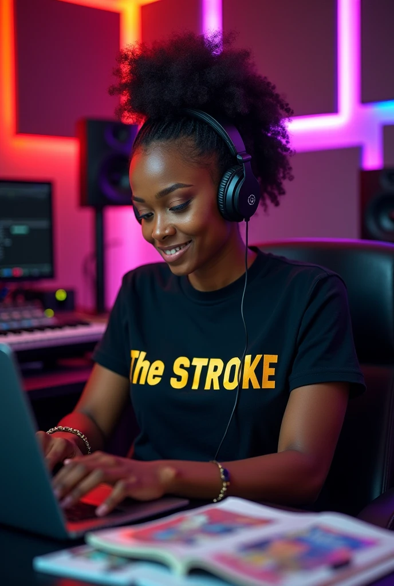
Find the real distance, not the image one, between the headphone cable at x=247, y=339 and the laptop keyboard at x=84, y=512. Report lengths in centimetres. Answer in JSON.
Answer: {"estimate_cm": 46.6}
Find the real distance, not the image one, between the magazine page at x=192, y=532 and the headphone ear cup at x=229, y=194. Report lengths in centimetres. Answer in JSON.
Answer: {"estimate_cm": 65.1}
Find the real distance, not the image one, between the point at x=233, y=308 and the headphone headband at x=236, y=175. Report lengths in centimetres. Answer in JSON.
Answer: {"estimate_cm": 21.7}
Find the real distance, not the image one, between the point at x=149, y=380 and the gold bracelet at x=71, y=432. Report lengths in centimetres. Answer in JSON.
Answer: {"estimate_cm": 15.5}
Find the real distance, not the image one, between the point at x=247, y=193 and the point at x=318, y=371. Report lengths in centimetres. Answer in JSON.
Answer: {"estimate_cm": 30.3}
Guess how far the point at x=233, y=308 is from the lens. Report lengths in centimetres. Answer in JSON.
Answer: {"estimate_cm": 182.4}
